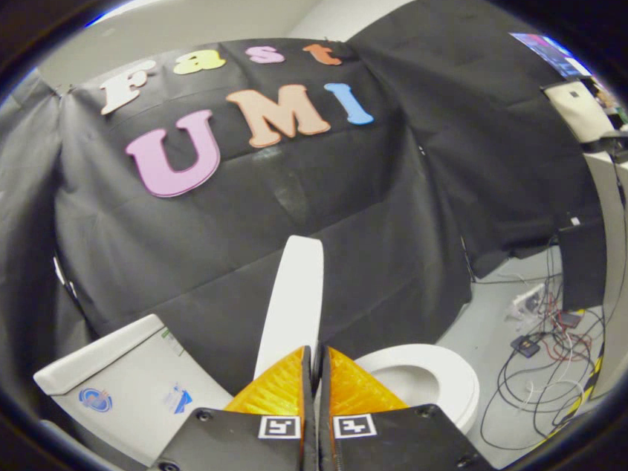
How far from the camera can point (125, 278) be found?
0.528 m

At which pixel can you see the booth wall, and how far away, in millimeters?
(296, 200), 782 millimeters

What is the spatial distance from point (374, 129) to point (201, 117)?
709 millimetres

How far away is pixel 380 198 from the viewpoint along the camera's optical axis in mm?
929

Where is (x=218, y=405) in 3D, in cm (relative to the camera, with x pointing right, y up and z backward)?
(-19.3, -38.1, -33.6)

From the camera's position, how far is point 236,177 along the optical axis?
71.5 centimetres

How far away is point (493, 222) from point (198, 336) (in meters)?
1.382

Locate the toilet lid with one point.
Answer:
[293, 304]

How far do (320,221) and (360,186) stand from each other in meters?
0.234

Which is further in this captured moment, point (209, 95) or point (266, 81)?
point (266, 81)

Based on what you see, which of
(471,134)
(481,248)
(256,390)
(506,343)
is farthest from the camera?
(481,248)

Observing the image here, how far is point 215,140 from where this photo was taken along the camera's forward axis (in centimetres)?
69.4

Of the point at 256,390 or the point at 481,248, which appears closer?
the point at 256,390

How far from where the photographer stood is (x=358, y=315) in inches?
30.54

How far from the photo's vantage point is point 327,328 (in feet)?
2.367

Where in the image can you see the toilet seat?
(438, 382)

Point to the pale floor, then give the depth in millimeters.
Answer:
(490, 333), 677 millimeters

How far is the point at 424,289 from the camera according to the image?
0.911 m

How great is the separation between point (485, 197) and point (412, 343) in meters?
0.874

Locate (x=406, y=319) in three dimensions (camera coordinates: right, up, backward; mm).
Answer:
(365, -369, -848)

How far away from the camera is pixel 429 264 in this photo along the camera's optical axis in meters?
0.942

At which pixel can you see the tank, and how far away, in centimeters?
(133,385), 20.4 centimeters
